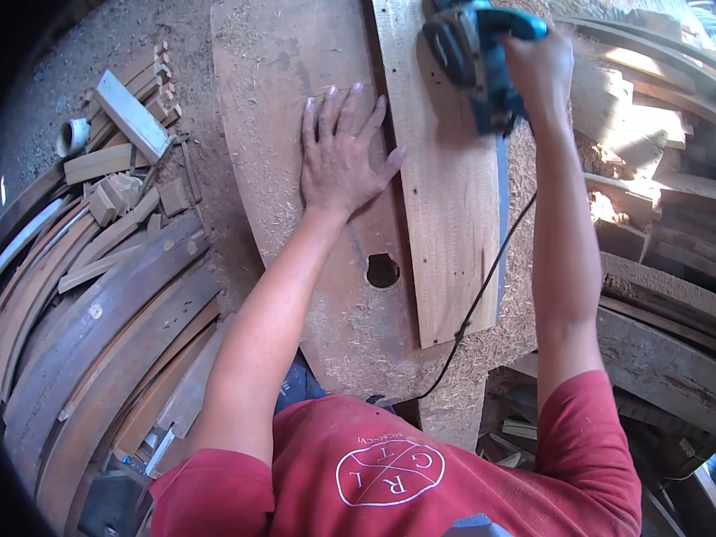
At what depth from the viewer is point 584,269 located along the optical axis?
21.8 cm

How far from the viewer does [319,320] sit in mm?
487

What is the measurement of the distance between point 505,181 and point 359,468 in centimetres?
45.4

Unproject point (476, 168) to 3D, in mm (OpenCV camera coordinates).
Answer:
(181, -159, 382)

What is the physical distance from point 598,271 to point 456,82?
30.4cm

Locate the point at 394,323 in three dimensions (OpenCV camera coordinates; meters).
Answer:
(0.067, 0.103, 0.507)

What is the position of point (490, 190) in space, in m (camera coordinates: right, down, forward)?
(0.211, -0.129, 0.399)

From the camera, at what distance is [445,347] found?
553 millimetres

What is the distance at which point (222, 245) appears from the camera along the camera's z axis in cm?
106.7

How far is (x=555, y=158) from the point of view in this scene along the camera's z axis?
207mm

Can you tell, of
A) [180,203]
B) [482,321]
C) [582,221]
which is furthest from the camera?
[180,203]

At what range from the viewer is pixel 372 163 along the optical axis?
39.3 centimetres

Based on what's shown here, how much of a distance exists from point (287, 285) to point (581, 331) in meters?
0.336

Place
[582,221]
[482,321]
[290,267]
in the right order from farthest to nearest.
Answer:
[482,321] > [290,267] > [582,221]

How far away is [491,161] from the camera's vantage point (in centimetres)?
37.8

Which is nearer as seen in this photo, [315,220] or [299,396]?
[315,220]

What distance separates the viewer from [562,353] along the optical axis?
226 mm

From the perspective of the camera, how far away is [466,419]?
703 millimetres

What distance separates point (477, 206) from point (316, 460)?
418 millimetres

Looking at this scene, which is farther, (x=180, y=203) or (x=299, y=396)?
(x=180, y=203)

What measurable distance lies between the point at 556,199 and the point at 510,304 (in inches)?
13.96

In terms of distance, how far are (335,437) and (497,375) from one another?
4.094 ft

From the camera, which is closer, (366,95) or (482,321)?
(366,95)
